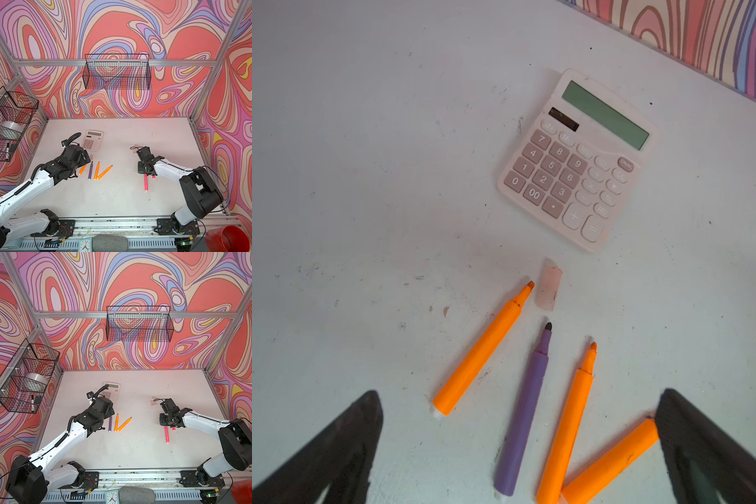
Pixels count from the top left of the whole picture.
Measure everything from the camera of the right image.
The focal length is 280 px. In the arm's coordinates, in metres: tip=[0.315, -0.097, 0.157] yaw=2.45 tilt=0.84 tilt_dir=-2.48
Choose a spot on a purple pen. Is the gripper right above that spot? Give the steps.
Purple pen: pixel (525, 415)
Where the gripper would land: (474, 380)
Error right in the picture ≈ 0.041 m
Error up in the picture ≈ -0.023 m
Picture right, in the arm's axes = (cos(yaw), sin(yaw)) = (cos(2.45), sin(2.45)) = (-0.770, 0.638)
Picture up, in the arm's axes = (-sin(yaw), cos(yaw)) = (-0.638, -0.770)
Move = error right × picture right + error up × picture up = 0.041 × (-0.770, 0.638) + (-0.023) × (-0.638, -0.770) = (-0.017, 0.044) m
Target = tip + move = (0.315, -0.097) + (-0.017, 0.044) = (0.298, -0.053) m
Length of the move = √((-0.017)² + 0.044²) = 0.047 m
Lined up (within 0.02 m)? 0.047 ≥ 0.02, so no
